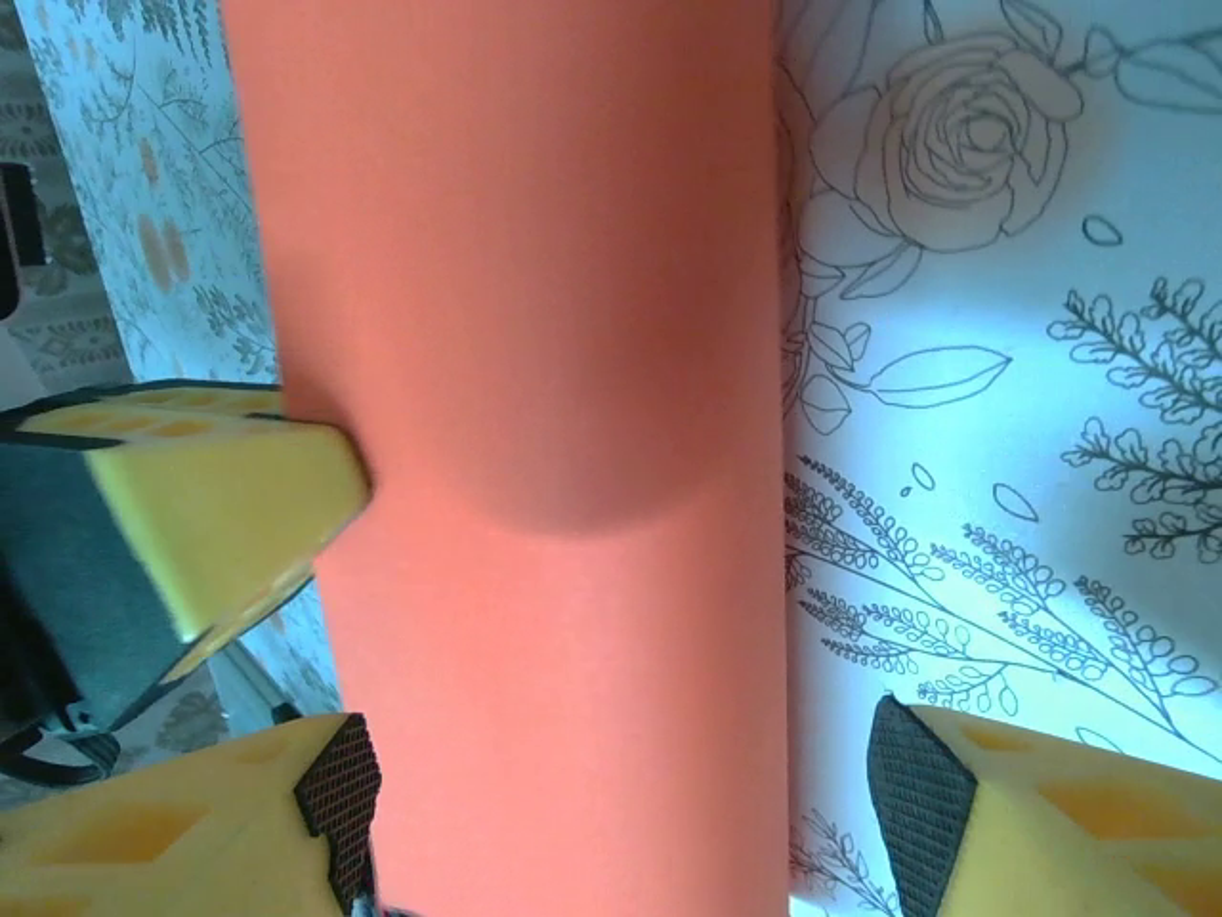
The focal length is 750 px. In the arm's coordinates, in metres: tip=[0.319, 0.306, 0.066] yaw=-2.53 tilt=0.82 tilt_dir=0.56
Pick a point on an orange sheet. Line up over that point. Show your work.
Orange sheet: pixel (516, 195)
Spot straight below the gripper: (852, 578)
Offset right in the picture ~ -0.035 m
Offset up in the picture ~ 0.063 m
Picture right, in the arm's axes = (cos(yaw), sin(yaw)) = (cos(-2.53), sin(-2.53)) = (-0.819, -0.574)
Picture up, in the arm's axes = (-sin(yaw), cos(yaw)) = (0.574, -0.819)
Move = offset right * picture right + offset up * picture up = -0.035 * (-0.819, -0.574) + 0.063 * (0.574, -0.819) = (0.065, -0.032) m
Goal = tip + move = (0.319, 0.306) + (0.065, -0.032) = (0.384, 0.274) m
Distance to move = sqrt(0.065**2 + (-0.032)**2) = 0.072 m
Lined up to begin with (within 0.02 m)? 0.072 >= 0.02, so no
